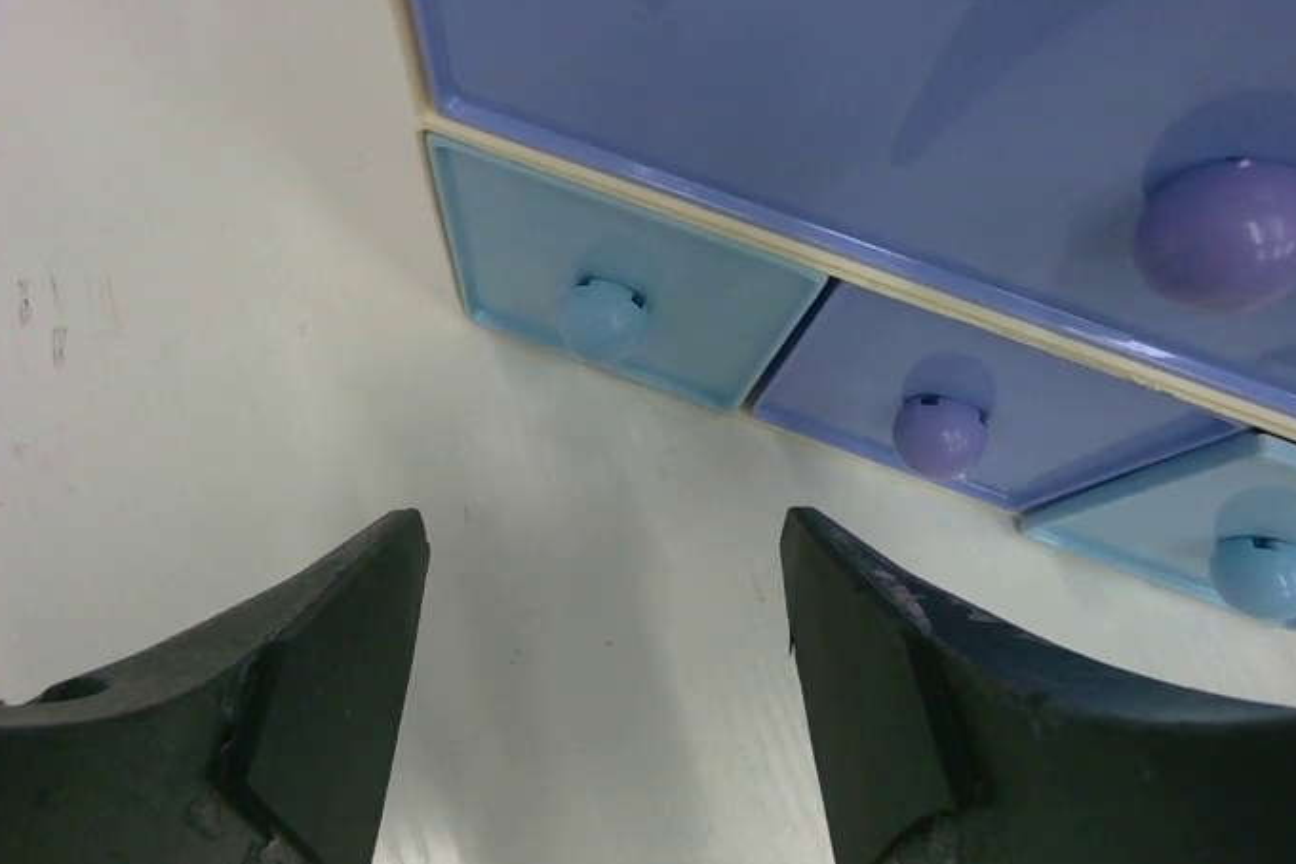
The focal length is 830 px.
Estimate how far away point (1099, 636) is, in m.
0.204
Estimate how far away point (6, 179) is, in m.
0.220
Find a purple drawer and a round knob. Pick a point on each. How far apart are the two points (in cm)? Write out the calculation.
Purple drawer: pixel (906, 387), depth ≈ 17.2 cm
Round knob: pixel (1232, 221), depth ≈ 9.7 cm
Difference in the image plane ≈ 2.0 cm
Depth difference = 17.2 − 9.7 = 7.5 cm
Total distance = √(difference in the image plane² + depth difference²) = √(2.0² + 7.5²) = 7.8 cm
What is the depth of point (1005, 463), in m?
0.189
